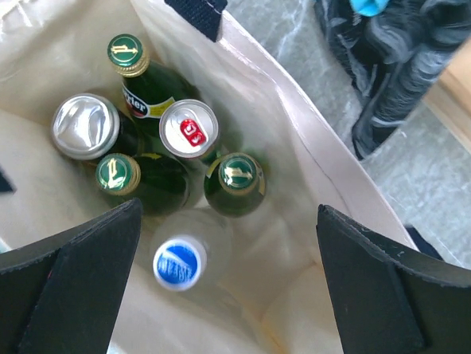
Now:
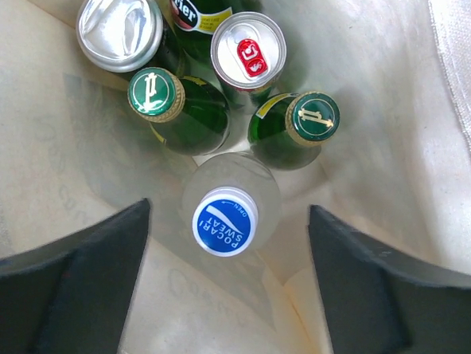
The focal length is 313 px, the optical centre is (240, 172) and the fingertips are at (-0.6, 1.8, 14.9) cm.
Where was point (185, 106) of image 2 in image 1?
[142, 178]
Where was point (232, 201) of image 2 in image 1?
[181, 245]
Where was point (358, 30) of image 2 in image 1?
[259, 110]
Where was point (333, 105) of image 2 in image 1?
[249, 162]
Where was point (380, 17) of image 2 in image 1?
[266, 103]
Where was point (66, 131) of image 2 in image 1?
[49, 210]
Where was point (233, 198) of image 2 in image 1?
[181, 242]
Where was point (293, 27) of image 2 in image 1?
[224, 106]
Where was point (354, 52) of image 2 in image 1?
[263, 123]
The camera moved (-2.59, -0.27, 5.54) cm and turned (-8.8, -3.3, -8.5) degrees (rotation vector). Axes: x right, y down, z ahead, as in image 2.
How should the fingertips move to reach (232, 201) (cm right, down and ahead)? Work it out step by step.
In image 1: (181, 245)
Lens distortion: small
Corrected for the turn = (181, 245) rotated by (8.8, 3.3, 8.5) degrees = (194, 188)
Shift in x = 194 - 232 = -38 px
Pixels from centre = 194 - 240 = -46 px
Depth = (focal length × move right - pixels from centre × move ahead) / shift = (313 × (-2.59) - (-46) × 5.54) / (-38) = (-810.67 - (-254.84)) / (-38) = -555.83 / (-38) = 14.6 cm
Right of the camera = (x - centre x) × depth / focal length = (232 - 240) × 14.6 / 313 = -0.4 cm
Down from the camera = (y - centre y) × depth / focal length = (201 - 172) × 14.6 / 313 = 1.4 cm
Offset = (right, down, depth) - fingertips = (-0.4, 1.4, 14.6) - (-0.6, 1.8, 14.9) = (0.2, -0.4, -0.3) cm
If I closed now, would that point be between the fingertips? yes
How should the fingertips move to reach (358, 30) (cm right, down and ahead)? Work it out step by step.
In image 1: (259, 110)
Lens distortion: small
Corrected for the turn = (259, 110) rotated by (8.8, 3.3, 8.5) degrees = (291, 63)
Shift in x = 291 - 358 = -67 px
Pixels from centre = 291 - 240 = 51 px
Depth = (focal length × move right - pixels from centre × move ahead) / shift = (313 × (-2.59) - 51 × 5.54) / (-67) = (-810.67 - 282.54) / (-67) = -1093.21 / (-67) = 16.3 cm
Right of the camera = (x - centre x) × depth / focal length = (358 - 240) × 16.3 / 313 = 6.1 cm
Down from the camera = (y - centre y) × depth / focal length = (30 - 172) × 16.3 / 313 = -7.4 cm
Offset = (right, down, depth) - fingertips = (6.1, -7.4, 16.3) - (-0.6, 1.8, 14.9) = (6.7, -9.2, 1.4) cm
If I closed now, would that point be between the fingertips? no
